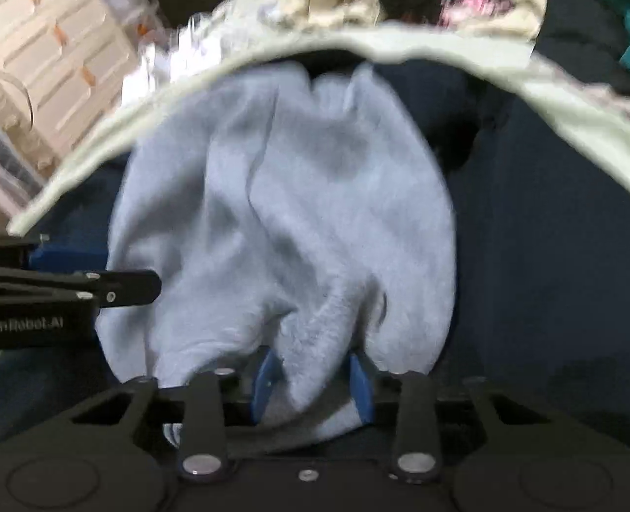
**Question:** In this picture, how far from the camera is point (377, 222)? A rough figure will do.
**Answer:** 20 centimeters

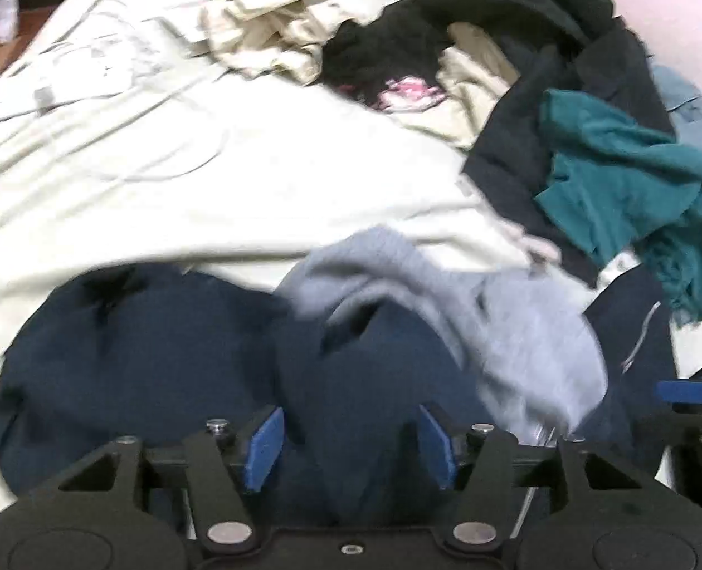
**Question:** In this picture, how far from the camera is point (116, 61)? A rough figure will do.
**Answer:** 44 centimeters

